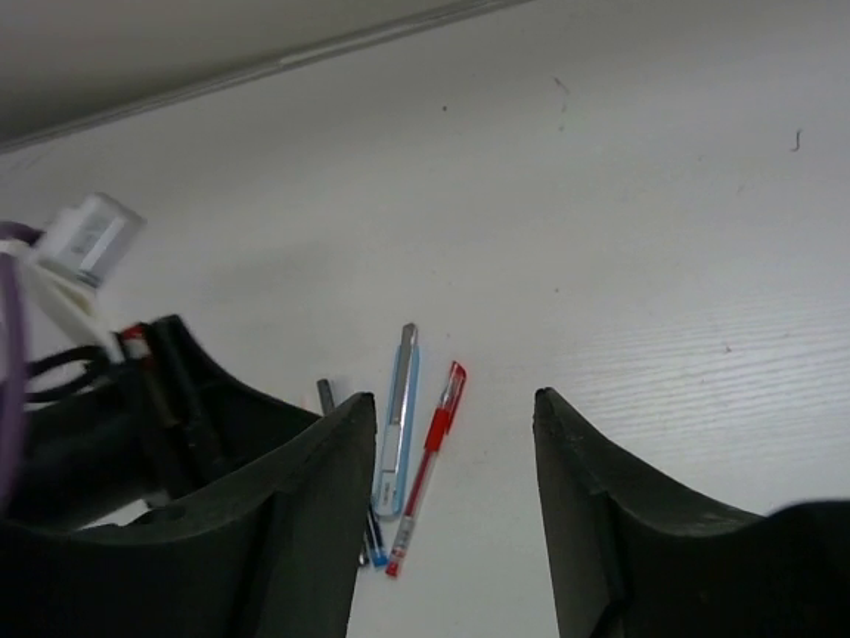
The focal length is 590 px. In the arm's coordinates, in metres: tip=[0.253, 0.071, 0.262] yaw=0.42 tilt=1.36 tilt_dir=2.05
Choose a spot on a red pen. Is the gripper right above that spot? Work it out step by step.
Red pen: pixel (444, 414)
Where the gripper would land: (581, 534)
Gap right in the image ≈ -0.087 m
Gap up in the image ≈ 0.083 m
Image right, in the arm's axes = (cos(yaw), sin(yaw)) = (cos(0.42), sin(0.42)) = (0.913, 0.408)
Image up, in the arm's axes = (-sin(yaw), cos(yaw)) = (-0.408, 0.913)
Move = gap right · image right + gap up · image up = -0.087 · (0.913, 0.408) + 0.083 · (-0.408, 0.913) = (-0.113, 0.040) m
New position = tip + move = (0.253, 0.071) + (-0.113, 0.040) = (0.140, 0.111) m
Distance to move = √((-0.113)² + 0.040²) = 0.120 m
Lined up (within 0.02 m)? 0.120 ≥ 0.02, so no
